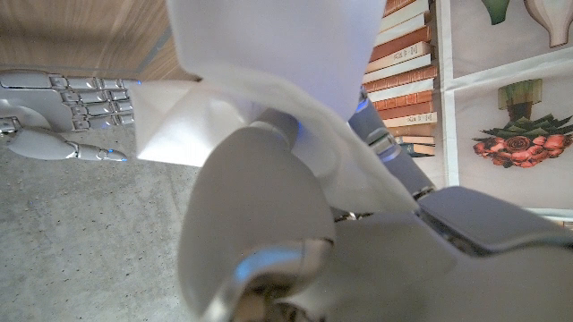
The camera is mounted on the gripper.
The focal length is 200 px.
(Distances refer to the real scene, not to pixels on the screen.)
Judging from the image, how far is point <402, 107> from point <149, 310>? Tell me briefly.
Answer:
Best guess: 105.7 centimeters.
Judging from the image, how far is point <133, 210> from point <100, 244>? Tell me briefly.
Answer:
Best guess: 13.1 centimeters.
Judging from the image, how far is point <70, 270> from point <389, 29>? Tell me briefly.
Answer:
Best guess: 103.9 centimeters.
Estimate the distance between the camera and point <402, 107>. Answer in a sentence.
Answer:
That's 36.2 centimeters.
What is the depth value of point <149, 310>? Tell me briefly.
Answer:
Around 77.9 centimeters.
